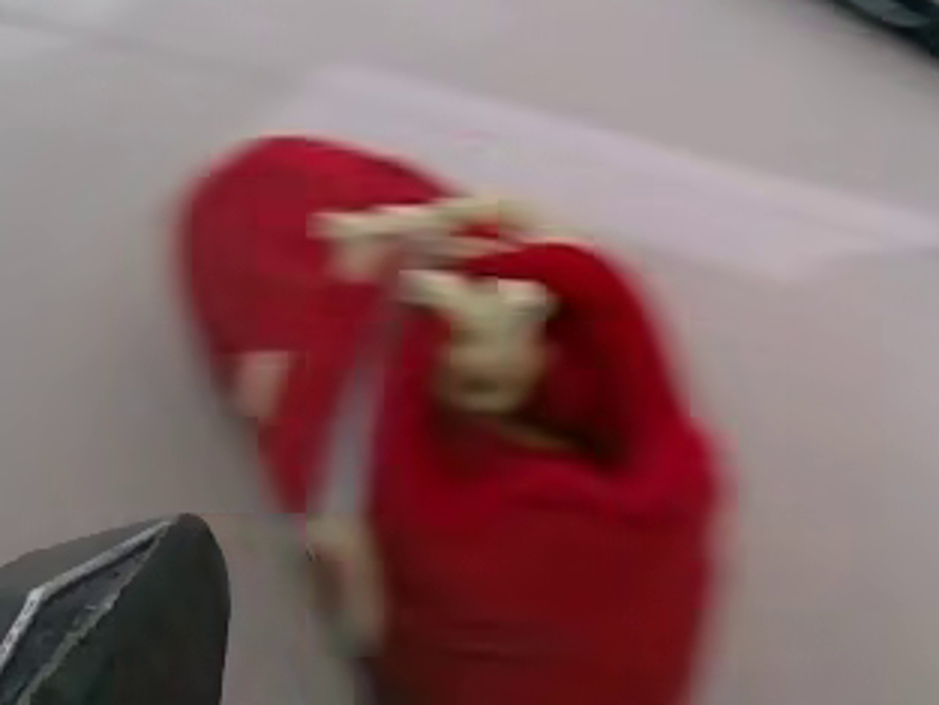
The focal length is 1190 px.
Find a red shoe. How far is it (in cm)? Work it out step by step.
Pixel: (493, 463)
Opposite edges: (307, 530), (664, 358)
Size in pixels = sqrt((664 - 307)^2 + (530 - 358)^2) = 396 px
Physical size: about 5.8 cm
Distance from the camera = focal length * physical size / size in pixels = 1190 * 5.8 / 396 = 17.4 cm
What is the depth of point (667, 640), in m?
0.162
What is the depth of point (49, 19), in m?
0.352
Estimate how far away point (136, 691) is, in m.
0.075
